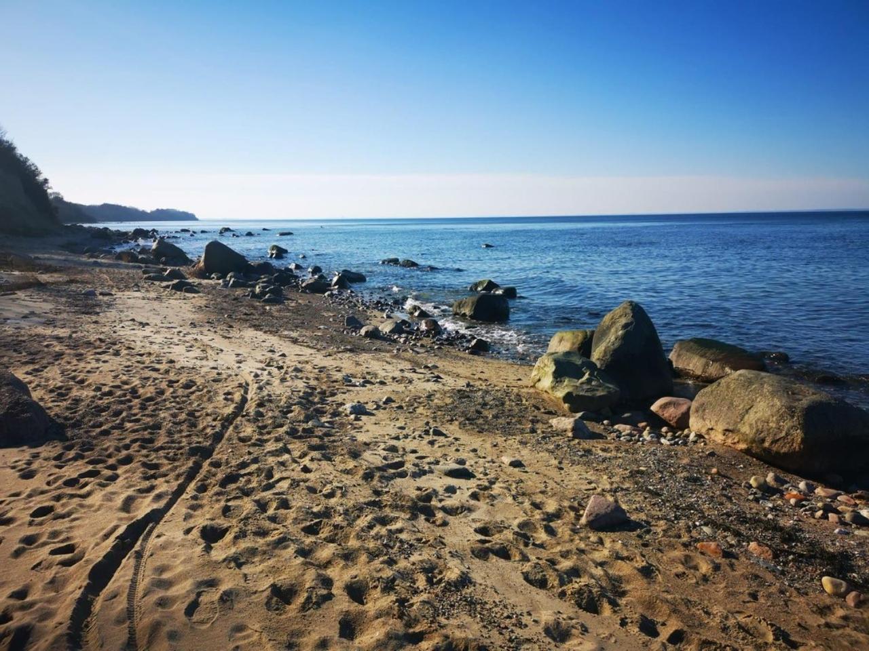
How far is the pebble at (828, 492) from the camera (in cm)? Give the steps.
Edge pixels: (815, 489), (841, 494)
Physical size: about 32.8 cm
Size in the image = sqrt((841 - 815)^2 + (494 - 489)^2) = 26 px
Focal length: about 470 px
Depth = focal length * physical size / size in the image = 470 * 32.8 / 26 = 592.9 cm
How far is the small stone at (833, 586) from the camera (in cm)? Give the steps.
Edge pixels: (820, 581), (850, 590)
Physical size: about 27.1 cm
Size in the image = sqrt((850 - 820)^2 + (590 - 581)^2) = 31 px
Depth = focal length * physical size / size in the image = 470 * 27.1 / 31 = 410.9 cm
